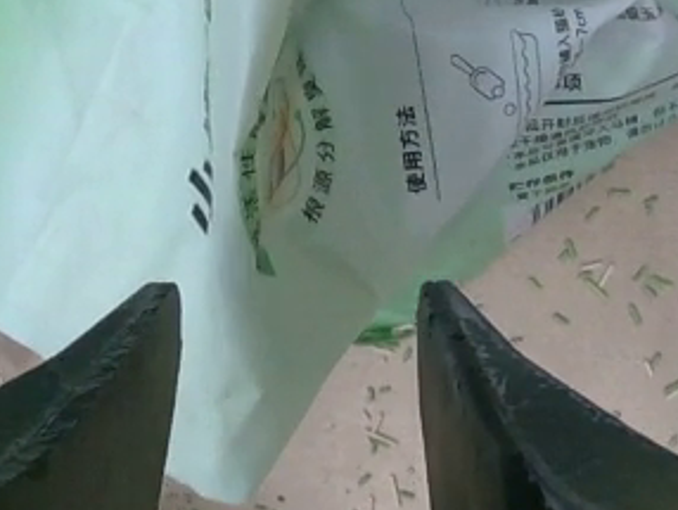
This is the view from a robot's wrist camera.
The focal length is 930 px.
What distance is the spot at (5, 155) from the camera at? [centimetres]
20.2 centimetres
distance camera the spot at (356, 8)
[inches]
6.9 inches
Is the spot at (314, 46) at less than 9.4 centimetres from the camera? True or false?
false
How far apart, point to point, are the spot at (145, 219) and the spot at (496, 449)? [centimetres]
12.1 centimetres
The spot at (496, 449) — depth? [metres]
0.086 metres
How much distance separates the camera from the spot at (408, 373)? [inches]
12.3 inches
